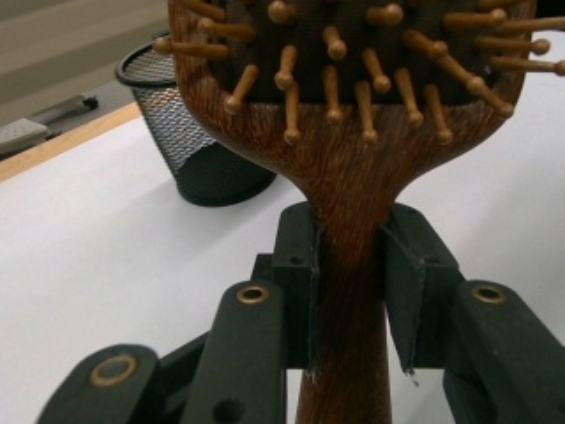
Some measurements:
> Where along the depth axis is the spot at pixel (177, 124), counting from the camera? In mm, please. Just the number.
247
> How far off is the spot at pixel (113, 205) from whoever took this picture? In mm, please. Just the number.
311
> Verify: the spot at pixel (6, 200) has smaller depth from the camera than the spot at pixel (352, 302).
No
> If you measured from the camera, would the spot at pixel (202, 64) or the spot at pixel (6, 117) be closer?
spot at pixel (202, 64)
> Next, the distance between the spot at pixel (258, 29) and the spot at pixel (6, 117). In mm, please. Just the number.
1462
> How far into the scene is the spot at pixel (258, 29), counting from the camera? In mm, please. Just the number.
78
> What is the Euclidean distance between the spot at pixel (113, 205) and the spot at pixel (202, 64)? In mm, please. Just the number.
256
